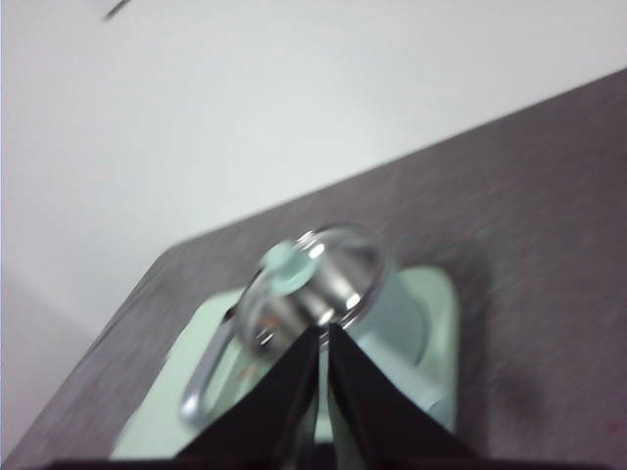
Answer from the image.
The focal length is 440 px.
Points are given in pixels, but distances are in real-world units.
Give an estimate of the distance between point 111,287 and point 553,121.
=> My estimate is 123.0 centimeters.
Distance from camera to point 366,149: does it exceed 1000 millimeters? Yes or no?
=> no
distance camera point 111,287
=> It's 133.0 centimeters away.
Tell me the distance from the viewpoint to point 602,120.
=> Close to 56.9 centimeters.
